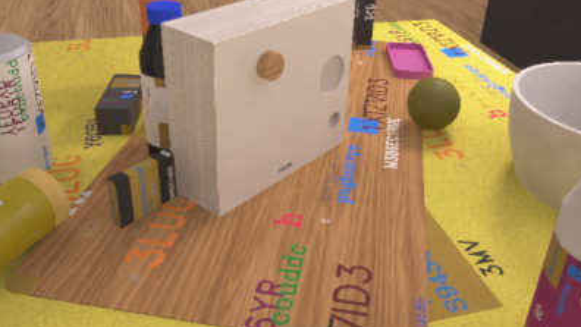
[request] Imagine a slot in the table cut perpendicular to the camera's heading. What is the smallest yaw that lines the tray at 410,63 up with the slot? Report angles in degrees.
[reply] 88
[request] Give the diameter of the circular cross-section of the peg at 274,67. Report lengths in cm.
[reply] 2
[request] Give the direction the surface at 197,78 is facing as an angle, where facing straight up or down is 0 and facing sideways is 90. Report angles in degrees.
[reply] 90
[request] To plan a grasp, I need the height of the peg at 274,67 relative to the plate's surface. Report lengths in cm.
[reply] 1
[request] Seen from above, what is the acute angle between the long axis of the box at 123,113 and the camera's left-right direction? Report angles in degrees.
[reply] 88
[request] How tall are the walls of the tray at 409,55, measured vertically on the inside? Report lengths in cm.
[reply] 1
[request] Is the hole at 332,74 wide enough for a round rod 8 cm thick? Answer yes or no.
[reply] no
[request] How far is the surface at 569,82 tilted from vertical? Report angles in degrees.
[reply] 6
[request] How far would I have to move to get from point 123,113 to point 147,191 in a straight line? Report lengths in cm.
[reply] 14
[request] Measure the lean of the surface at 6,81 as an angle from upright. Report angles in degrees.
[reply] 0
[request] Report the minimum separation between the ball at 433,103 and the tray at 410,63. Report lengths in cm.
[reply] 10
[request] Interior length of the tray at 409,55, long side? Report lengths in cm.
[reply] 10
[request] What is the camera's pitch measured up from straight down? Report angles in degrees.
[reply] 58
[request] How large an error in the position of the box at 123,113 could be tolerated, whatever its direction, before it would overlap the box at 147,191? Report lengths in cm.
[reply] 11
